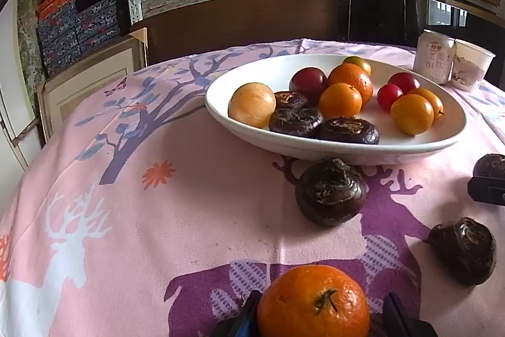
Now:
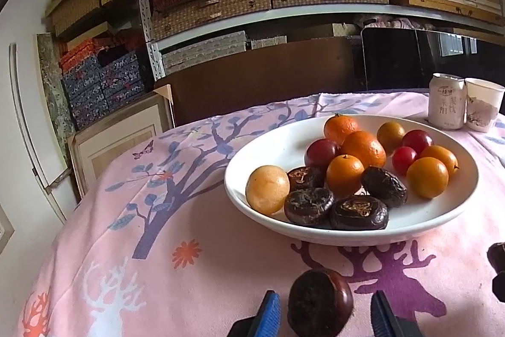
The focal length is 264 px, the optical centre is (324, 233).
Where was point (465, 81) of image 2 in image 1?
[455, 40]
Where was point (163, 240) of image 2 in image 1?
[133, 163]
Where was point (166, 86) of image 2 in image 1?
[143, 30]
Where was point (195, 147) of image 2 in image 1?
[171, 80]
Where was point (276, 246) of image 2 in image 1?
[256, 164]
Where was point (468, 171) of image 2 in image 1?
[454, 115]
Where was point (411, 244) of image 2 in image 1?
[398, 173]
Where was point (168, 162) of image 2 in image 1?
[142, 95]
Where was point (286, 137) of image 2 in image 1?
[270, 66]
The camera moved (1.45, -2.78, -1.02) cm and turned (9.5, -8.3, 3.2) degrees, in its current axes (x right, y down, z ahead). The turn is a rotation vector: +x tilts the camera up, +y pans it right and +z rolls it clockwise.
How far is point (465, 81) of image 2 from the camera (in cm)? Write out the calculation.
In image 1: (455, 40)
Lens distortion: too large to triangulate
Depth ≈ 33.7 cm
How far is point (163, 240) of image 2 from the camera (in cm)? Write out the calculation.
In image 1: (133, 163)
Lens distortion: too large to triangulate
Depth ≈ 23.1 cm
